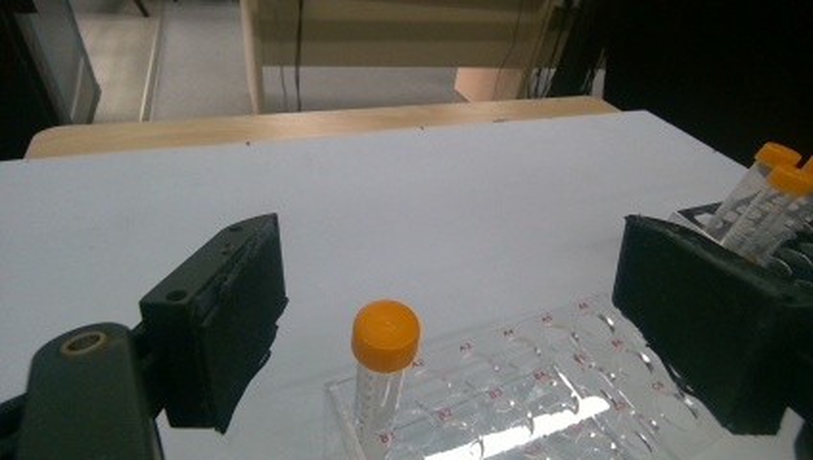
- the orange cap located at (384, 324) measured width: 19 millimetres
